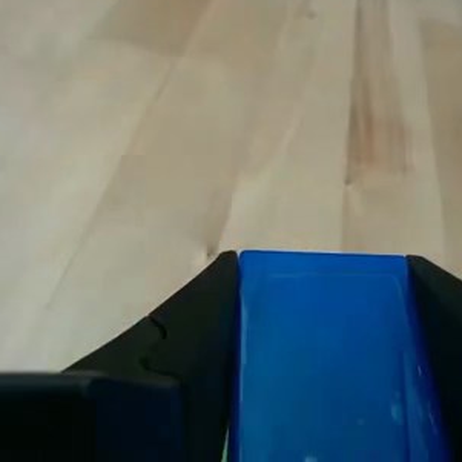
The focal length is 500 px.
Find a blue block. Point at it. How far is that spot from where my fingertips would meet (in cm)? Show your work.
Where the fingertips would meet: pixel (319, 277), depth ≈ 11.0 cm
Blue block: pixel (335, 398), depth ≈ 7.8 cm
Forward = object depth − fingertip depth = 7.8 − 11.0 = -3.2 cm
Right of the fingertips ≈ 0.0 cm
Down from the fingertips ≈ 1.4 cm
Straight-line distance = √(forward² + right² + down²) = √((-3.2)² + 0.0² + 1.4²) = 3.5 cm
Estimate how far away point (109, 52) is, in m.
0.254
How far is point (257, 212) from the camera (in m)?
0.208
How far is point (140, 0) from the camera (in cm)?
29.3
